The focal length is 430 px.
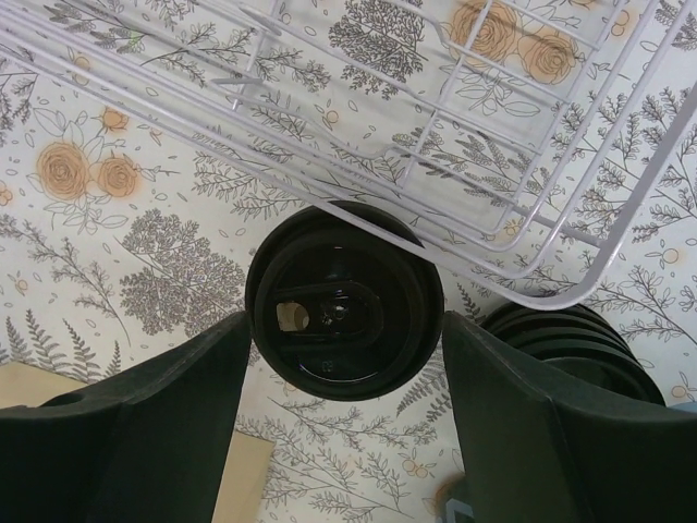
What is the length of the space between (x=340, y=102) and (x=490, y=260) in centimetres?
13.7

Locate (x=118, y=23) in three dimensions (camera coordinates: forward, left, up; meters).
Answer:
(0.271, 0.148, 0.155)

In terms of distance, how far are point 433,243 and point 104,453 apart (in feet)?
0.763

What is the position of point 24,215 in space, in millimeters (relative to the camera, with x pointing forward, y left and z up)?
(304, 233, 37)

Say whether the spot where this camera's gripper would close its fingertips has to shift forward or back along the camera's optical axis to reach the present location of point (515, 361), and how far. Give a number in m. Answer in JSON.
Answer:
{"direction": "back", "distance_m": 0.052}

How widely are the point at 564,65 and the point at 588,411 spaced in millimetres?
244

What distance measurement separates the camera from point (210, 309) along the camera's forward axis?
300 millimetres

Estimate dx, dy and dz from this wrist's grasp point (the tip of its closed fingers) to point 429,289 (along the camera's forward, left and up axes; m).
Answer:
(0.029, -0.035, 0.010)

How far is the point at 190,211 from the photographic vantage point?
0.289 meters

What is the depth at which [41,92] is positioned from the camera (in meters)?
0.285

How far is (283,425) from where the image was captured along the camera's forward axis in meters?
0.311

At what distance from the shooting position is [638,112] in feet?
0.806

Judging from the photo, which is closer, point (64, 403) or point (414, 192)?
point (64, 403)

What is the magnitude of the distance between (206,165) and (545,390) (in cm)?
25.7

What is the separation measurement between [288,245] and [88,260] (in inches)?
8.12

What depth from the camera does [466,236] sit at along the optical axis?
26.7 cm

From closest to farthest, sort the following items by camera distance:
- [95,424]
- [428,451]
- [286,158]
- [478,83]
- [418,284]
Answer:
[95,424] → [418,284] → [478,83] → [286,158] → [428,451]

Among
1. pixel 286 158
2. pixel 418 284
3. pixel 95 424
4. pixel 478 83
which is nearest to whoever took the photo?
pixel 95 424

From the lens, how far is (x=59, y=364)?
32.4cm

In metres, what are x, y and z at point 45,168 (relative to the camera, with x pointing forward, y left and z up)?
(0.295, 0.212, 0.068)

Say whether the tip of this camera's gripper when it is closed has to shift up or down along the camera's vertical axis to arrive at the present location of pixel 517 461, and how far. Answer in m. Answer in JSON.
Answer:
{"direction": "down", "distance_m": 0.019}

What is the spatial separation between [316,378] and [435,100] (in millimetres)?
178

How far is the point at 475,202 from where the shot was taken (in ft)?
0.871

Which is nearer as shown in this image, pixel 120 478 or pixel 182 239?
pixel 120 478

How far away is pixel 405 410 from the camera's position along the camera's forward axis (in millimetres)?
297

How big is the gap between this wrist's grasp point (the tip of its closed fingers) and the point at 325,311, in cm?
3.2

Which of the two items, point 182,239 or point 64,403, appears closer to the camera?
point 64,403
